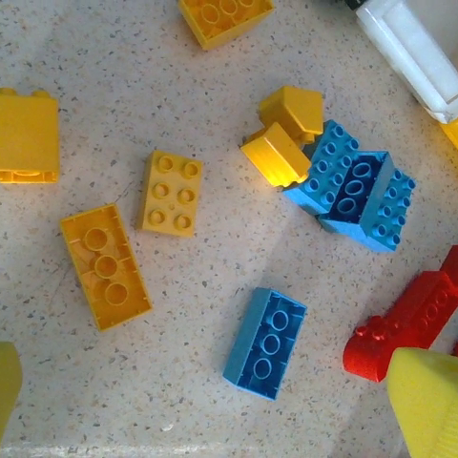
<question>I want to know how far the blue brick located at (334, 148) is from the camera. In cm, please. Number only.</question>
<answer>26.6</answer>
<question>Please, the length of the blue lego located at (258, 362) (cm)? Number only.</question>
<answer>6.3</answer>
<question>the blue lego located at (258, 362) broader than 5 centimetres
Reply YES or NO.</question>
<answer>NO</answer>
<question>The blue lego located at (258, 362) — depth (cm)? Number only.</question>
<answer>23.6</answer>
